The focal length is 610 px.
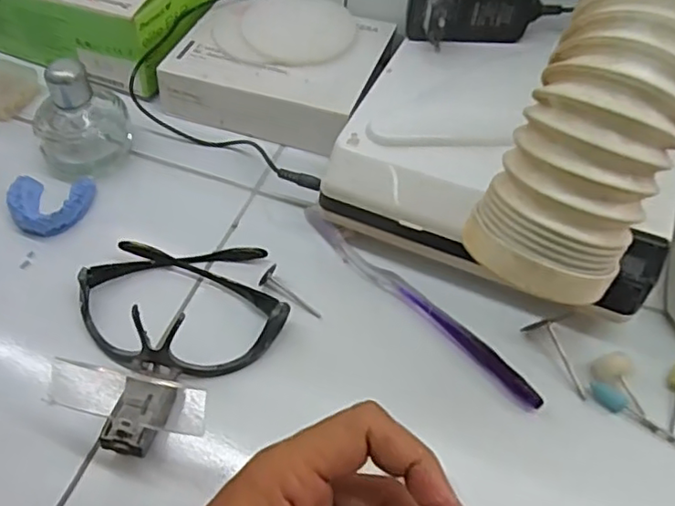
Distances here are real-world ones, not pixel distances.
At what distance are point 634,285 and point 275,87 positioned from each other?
0.27m

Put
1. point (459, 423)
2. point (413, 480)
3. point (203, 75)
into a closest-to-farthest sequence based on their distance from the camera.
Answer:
point (413, 480), point (459, 423), point (203, 75)

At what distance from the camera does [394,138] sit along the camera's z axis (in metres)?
0.40

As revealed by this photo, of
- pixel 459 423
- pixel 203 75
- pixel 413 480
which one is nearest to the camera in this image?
pixel 413 480

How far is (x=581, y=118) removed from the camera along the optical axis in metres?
0.25

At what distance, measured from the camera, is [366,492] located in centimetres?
26.4

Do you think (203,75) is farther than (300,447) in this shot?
Yes

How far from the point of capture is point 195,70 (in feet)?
1.57

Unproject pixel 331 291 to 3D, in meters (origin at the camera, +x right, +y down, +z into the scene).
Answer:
(-0.006, 0.025, 0.402)

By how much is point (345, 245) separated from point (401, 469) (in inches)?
7.69

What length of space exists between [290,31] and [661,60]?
12.61 inches

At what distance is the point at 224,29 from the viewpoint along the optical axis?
501 mm

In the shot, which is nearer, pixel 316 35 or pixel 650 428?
pixel 650 428

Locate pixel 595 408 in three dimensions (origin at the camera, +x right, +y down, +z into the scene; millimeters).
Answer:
(136, 84, 368)

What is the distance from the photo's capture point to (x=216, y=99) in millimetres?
482

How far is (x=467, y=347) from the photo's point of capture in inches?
14.79

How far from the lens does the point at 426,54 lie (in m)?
0.46

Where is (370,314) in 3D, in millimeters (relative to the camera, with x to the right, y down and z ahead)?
(18, 38, 389)

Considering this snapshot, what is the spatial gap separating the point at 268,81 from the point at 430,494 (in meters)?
0.33

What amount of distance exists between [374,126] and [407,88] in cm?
4.6

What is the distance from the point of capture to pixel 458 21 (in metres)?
0.46

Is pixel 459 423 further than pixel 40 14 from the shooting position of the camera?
No

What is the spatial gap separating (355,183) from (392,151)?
0.099ft
